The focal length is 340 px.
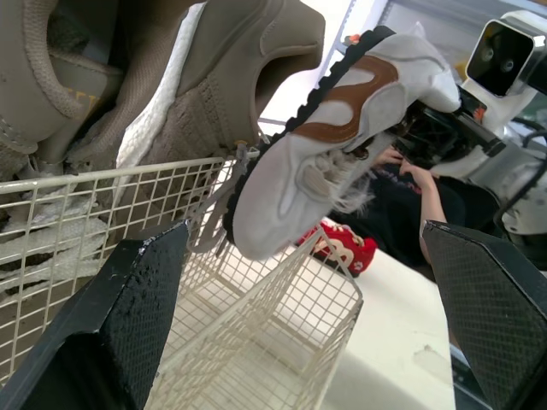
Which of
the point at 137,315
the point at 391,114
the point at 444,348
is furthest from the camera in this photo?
the point at 444,348

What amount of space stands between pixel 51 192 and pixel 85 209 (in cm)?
1.5

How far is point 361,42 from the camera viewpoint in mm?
196

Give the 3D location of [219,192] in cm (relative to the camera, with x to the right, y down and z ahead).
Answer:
(-3.8, -0.7, 22.6)

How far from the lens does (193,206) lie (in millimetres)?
229

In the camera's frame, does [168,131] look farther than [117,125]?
Yes

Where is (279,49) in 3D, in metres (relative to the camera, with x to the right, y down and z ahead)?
(0.002, -0.086, 0.188)

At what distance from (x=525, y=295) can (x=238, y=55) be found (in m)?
0.174

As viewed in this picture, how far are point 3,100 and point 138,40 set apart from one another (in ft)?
0.190

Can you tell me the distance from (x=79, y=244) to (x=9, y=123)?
0.204 feet

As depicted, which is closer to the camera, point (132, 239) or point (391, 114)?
point (132, 239)

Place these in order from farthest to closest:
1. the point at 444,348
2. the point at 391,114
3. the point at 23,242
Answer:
the point at 444,348
the point at 391,114
the point at 23,242

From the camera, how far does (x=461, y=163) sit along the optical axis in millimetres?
256

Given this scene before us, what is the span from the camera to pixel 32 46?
0.282 feet

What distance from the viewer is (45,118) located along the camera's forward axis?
10.2cm

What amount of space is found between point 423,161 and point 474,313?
201 mm

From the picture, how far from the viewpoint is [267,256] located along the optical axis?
0.692 feet

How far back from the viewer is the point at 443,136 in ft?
0.782

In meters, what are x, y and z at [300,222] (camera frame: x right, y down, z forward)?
(0.015, 0.012, 0.207)

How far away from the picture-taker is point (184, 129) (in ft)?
0.659

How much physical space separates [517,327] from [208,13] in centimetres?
20.4

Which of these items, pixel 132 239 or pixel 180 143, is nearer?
pixel 132 239

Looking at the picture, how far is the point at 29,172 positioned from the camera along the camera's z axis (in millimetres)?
119
